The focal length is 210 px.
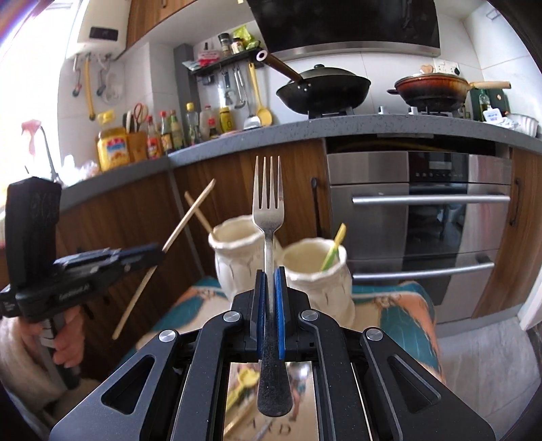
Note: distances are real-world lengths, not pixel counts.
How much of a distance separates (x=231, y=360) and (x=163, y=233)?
1.974 ft

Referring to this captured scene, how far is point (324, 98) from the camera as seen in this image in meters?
0.572

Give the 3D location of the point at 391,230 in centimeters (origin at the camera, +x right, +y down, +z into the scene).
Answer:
(30.6, 1.7, 47.2)

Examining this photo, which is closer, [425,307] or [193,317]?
[425,307]

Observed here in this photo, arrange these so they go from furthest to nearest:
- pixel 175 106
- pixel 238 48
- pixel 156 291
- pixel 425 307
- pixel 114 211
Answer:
pixel 175 106 > pixel 238 48 > pixel 156 291 > pixel 114 211 > pixel 425 307

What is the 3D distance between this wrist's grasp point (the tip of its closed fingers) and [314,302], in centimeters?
9.9

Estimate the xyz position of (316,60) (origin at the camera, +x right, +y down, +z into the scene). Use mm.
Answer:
(225, -806, 782)

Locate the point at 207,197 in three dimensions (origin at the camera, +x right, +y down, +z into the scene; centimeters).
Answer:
(-19.0, -8.0, 60.3)

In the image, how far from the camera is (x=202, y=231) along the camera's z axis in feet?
2.181

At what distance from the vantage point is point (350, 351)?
0.065 meters

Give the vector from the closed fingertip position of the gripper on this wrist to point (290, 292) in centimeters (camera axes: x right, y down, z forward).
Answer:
(0.8, -0.3, -3.1)

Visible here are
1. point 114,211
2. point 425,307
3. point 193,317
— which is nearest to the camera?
point 425,307

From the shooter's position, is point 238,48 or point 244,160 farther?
point 238,48

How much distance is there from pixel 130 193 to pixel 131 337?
0.394 m

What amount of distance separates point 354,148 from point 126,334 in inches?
29.77

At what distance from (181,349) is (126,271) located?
10.9 centimetres

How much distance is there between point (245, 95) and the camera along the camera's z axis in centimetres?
92.4

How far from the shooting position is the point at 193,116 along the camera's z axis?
0.841m

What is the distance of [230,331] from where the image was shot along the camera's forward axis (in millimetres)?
73

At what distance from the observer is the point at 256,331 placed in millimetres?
73

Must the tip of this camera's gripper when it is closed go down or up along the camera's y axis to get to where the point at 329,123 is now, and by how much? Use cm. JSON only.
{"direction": "up", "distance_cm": 25.1}

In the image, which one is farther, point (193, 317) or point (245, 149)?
point (245, 149)

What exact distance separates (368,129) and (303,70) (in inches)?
28.39

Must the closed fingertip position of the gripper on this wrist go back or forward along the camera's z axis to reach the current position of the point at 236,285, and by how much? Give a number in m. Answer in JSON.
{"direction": "forward", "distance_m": 0.106}

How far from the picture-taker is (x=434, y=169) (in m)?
0.375

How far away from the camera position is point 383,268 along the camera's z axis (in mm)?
519

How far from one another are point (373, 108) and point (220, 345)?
107.3 cm
